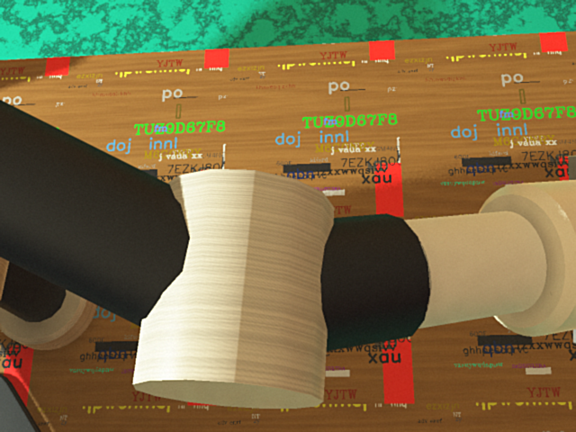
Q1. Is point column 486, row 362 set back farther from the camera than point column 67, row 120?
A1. nope

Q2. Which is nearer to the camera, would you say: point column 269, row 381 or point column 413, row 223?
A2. point column 269, row 381

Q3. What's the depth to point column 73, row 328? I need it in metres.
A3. around 0.682 meters

